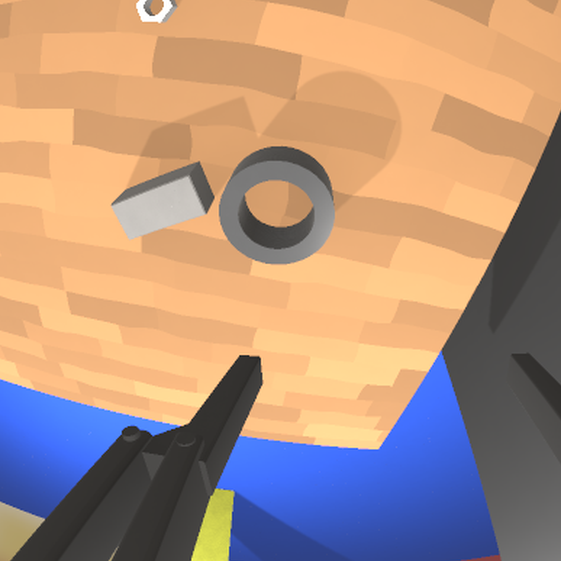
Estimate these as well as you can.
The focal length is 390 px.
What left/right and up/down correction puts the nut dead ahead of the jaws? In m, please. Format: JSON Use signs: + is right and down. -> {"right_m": -0.204, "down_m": -0.246}
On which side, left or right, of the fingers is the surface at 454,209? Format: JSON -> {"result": "right"}
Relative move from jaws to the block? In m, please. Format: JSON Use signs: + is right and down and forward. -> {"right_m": -0.203, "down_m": -0.049, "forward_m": 0.247}
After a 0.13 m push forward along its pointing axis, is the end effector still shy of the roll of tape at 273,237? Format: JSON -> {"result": true}
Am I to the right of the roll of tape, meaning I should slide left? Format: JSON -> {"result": true}
